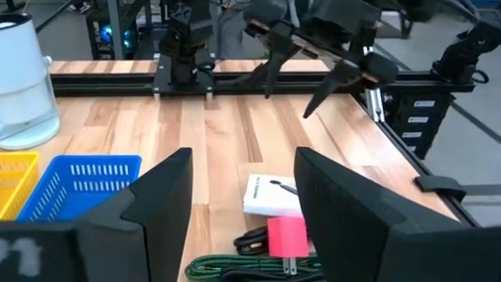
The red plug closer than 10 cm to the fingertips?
No.
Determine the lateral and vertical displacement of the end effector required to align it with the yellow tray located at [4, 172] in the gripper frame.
Left by 29.0 cm and down by 16.8 cm.
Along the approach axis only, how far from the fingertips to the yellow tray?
26.6 cm.
